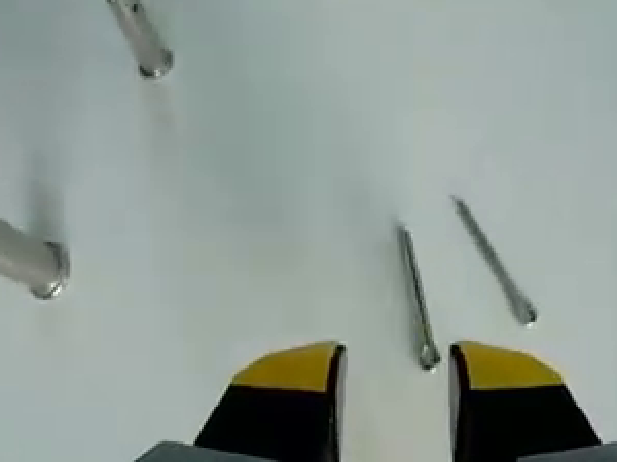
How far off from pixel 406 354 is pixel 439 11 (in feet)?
0.533

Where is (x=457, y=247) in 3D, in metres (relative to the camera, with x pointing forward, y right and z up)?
(0.151, 0.053, -0.007)

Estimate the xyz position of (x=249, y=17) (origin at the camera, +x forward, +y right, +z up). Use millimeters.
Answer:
(202, -33, 107)

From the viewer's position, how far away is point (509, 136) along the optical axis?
6.43 inches

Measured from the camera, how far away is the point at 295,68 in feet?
0.613

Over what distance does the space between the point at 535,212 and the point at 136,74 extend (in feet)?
0.639

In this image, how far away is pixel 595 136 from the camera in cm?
15.7

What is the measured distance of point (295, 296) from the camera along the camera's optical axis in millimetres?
153

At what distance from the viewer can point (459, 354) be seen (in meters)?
0.100

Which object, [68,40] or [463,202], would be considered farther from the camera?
[68,40]

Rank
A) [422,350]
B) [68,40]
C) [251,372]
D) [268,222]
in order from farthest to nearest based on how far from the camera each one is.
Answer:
[68,40] > [268,222] > [422,350] > [251,372]

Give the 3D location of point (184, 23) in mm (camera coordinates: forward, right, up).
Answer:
(207, -70, 107)

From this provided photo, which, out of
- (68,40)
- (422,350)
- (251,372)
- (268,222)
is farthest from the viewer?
(68,40)

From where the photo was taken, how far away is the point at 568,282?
0.462 ft

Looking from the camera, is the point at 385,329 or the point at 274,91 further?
the point at 274,91

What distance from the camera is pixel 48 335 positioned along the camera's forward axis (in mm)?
158

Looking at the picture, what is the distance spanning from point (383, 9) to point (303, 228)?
0.120 metres

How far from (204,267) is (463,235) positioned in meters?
0.097

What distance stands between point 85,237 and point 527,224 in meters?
0.180

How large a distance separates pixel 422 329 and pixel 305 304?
4.1 cm

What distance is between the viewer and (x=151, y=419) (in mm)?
144

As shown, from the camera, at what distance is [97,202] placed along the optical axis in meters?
0.176

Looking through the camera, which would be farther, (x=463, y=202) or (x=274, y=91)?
(x=274, y=91)
